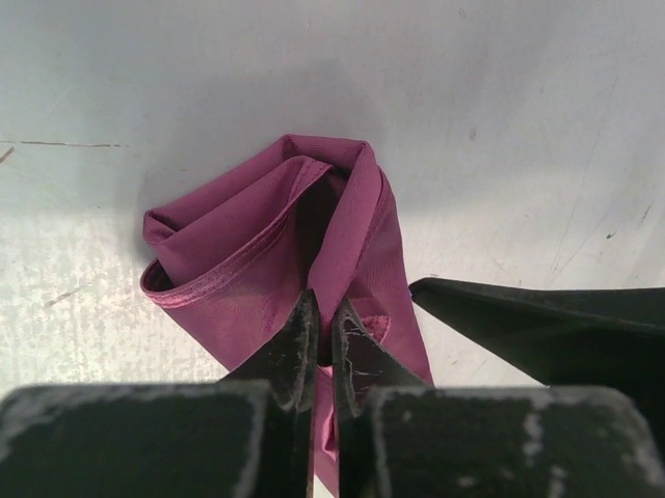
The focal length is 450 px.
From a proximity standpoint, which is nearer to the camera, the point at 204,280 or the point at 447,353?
the point at 204,280

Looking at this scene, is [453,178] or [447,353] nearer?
[453,178]

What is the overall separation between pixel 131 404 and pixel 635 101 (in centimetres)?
32.6

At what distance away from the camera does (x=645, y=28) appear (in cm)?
24.1

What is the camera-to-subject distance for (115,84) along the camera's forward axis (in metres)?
0.123

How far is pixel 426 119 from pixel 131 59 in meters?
0.116

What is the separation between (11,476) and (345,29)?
0.154 metres

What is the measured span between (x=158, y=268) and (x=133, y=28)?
73 mm

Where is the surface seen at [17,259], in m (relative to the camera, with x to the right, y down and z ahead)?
(-0.093, 0.003, 0.131)

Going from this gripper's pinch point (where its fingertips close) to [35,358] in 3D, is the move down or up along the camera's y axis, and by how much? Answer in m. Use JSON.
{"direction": "down", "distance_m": 0.018}

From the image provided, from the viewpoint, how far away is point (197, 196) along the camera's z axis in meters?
0.147

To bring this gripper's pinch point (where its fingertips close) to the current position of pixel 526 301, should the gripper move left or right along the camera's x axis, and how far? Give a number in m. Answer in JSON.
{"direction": "right", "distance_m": 0.065}

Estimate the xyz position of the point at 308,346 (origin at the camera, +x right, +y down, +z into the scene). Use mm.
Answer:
(-5, 21, 97)

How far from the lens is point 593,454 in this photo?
31 mm

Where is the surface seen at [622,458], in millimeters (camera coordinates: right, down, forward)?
(20, 15, 31)

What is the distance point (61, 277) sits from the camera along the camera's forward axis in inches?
5.49

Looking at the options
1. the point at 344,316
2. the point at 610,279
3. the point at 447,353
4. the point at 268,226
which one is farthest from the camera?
the point at 610,279

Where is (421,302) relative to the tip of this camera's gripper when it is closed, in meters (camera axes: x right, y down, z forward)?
(0.034, 0.001, 0.016)

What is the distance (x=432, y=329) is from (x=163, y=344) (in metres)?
0.158

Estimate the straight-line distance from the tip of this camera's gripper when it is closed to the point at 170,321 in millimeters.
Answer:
64

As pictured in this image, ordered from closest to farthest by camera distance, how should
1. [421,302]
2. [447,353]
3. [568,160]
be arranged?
1. [421,302]
2. [568,160]
3. [447,353]

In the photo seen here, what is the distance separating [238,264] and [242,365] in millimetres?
58

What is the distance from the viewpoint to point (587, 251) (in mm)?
331

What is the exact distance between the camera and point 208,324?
14.8cm

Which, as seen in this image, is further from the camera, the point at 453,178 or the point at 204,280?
the point at 453,178

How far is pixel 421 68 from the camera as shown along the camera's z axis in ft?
0.576

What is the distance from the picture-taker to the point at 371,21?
6.09 inches
